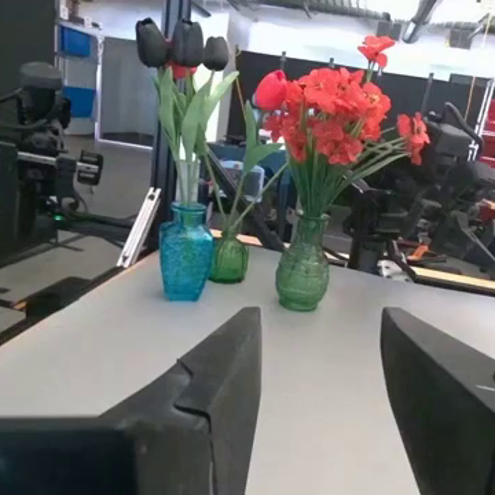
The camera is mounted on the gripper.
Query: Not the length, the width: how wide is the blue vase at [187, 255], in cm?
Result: 6.7 centimetres
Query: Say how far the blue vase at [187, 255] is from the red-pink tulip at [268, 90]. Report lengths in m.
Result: 0.222 metres
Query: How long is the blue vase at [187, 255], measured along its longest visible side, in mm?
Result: 127 millimetres
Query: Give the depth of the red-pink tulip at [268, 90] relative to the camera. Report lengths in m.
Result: 0.504 metres
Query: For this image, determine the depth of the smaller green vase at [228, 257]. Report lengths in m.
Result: 0.668 metres
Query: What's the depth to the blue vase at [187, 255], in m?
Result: 0.561 metres
